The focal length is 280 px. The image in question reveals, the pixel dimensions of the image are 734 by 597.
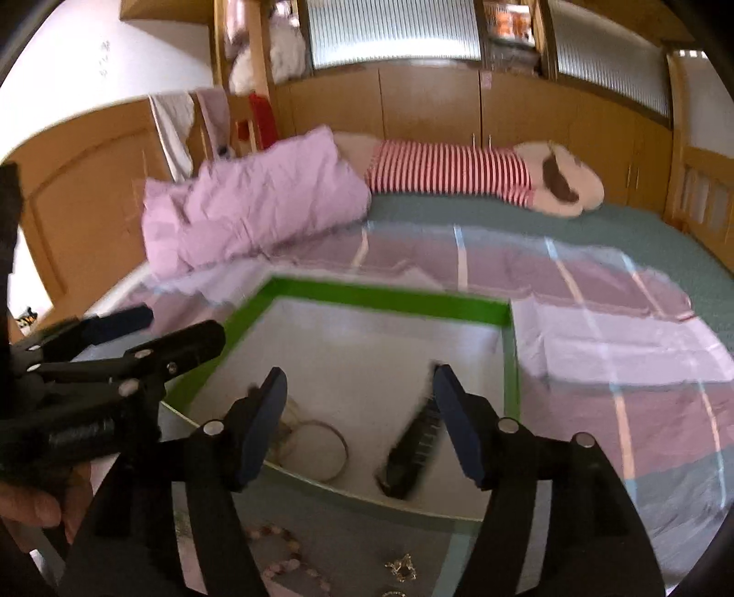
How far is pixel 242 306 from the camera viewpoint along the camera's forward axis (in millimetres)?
288

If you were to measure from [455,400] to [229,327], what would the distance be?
24.7cm

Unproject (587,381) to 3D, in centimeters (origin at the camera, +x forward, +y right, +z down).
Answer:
(23.1, 25.0, 9.2)

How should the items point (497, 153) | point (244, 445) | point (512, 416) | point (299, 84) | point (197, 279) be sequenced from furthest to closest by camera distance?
1. point (299, 84)
2. point (497, 153)
3. point (197, 279)
4. point (512, 416)
5. point (244, 445)

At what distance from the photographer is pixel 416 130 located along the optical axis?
92.7cm

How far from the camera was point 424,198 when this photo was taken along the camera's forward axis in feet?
2.55

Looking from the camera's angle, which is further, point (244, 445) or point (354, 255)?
point (354, 255)

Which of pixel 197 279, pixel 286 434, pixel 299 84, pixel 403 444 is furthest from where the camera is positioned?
pixel 299 84

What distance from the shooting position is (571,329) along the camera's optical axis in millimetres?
300

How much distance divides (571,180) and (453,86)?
1.793 feet

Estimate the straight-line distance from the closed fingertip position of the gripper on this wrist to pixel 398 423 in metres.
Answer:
0.13

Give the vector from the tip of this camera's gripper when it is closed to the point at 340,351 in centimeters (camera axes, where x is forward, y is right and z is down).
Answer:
(18.3, -2.7, 2.2)

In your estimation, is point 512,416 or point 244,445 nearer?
point 244,445

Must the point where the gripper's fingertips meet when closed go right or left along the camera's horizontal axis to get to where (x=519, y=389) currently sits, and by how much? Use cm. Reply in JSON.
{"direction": "right", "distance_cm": 10.8}

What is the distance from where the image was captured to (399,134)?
0.95 m

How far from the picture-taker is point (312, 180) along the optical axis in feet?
1.87

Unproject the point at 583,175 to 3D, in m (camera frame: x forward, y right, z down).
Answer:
(0.624, 0.698, -0.391)

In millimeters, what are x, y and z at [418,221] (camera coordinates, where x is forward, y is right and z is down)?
(633, 129, -181)

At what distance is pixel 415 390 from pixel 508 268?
294mm

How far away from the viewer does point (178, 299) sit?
0.44 meters

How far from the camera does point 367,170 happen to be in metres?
0.82

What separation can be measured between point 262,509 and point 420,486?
0.13m

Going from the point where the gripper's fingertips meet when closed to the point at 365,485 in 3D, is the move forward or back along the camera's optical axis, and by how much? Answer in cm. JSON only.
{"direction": "forward", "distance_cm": 6.0}

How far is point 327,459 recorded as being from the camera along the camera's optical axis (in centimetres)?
21.0

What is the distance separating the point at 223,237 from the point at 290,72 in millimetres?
896

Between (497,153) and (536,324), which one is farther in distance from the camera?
(497,153)

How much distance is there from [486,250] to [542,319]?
201 millimetres
